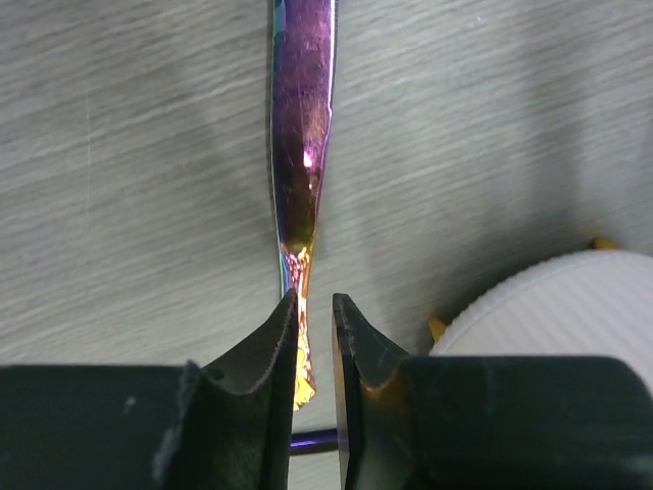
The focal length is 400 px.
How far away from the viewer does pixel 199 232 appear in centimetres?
14.7

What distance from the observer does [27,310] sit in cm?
15.0

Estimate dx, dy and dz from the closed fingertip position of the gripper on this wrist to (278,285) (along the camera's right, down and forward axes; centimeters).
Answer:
(-1.8, -0.2, 2.0)

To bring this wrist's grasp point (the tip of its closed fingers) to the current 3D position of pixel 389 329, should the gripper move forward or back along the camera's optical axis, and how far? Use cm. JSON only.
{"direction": "forward", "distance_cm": 5.3}

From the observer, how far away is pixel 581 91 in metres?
0.146

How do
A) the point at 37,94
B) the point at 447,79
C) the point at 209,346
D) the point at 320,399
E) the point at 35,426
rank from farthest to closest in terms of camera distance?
the point at 320,399
the point at 209,346
the point at 447,79
the point at 37,94
the point at 35,426

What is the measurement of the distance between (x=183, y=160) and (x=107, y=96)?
27 millimetres

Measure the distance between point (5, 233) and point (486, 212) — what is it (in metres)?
0.179

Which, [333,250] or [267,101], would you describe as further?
[333,250]

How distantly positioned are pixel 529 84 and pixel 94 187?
15.2 cm

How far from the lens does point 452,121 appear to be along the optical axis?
5.61 inches

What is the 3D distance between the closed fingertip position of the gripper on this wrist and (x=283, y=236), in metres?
0.026

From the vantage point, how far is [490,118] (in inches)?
5.70

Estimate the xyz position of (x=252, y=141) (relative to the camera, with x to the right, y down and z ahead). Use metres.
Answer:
(-0.025, -0.035, 0.131)

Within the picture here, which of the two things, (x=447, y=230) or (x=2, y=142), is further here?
(x=447, y=230)

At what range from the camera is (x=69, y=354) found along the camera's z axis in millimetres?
167

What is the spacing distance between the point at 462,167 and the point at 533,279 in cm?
5.8

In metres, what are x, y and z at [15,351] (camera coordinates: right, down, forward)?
(-0.126, 0.042, 0.160)

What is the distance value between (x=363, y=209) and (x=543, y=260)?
10.3 centimetres

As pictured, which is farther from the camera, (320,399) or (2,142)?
(320,399)

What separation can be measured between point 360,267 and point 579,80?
0.354 feet

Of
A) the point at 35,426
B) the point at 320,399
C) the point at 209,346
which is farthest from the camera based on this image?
the point at 320,399

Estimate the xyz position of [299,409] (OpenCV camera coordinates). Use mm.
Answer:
(-16, 92, 226)

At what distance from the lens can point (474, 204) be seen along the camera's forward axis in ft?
0.547

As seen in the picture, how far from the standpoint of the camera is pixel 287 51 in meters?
0.115

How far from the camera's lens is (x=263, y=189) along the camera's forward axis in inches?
5.60

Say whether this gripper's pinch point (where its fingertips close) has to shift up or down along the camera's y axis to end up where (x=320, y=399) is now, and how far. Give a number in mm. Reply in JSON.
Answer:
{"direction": "down", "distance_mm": 68}
